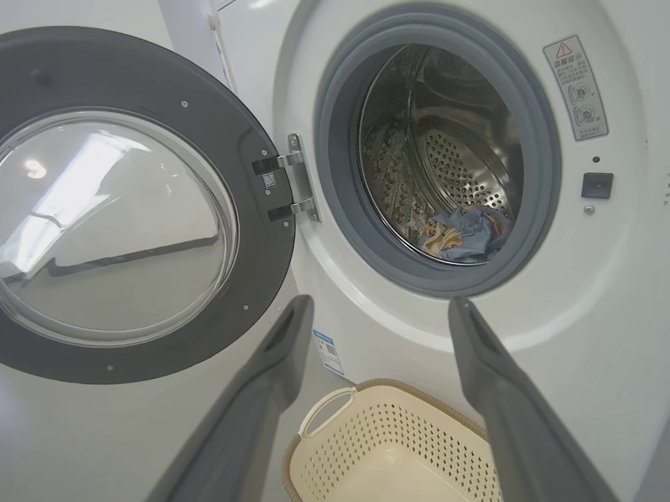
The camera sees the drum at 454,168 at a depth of 30 inches.
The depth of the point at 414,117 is 31 inches.
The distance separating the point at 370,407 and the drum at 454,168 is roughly 21 inches.
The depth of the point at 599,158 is 11 inches.
